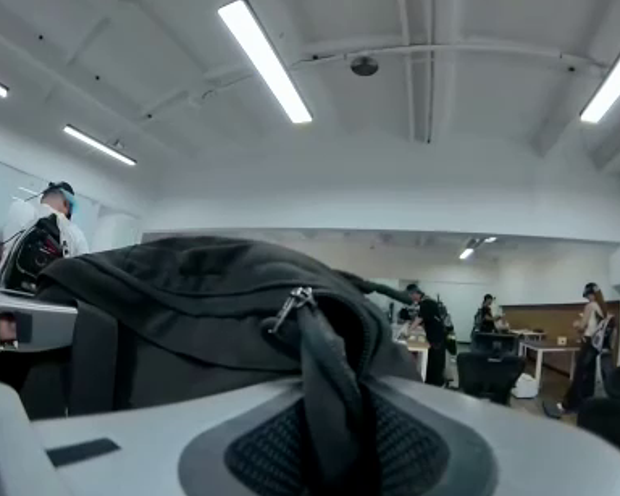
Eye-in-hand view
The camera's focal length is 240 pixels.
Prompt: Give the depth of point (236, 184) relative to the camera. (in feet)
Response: 13.3

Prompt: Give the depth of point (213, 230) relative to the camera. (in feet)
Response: 13.5

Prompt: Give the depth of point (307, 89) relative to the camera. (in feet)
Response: 9.2

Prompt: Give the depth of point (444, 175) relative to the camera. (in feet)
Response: 9.2

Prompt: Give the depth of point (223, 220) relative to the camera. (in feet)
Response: 13.1

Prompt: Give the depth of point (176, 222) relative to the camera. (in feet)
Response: 14.6

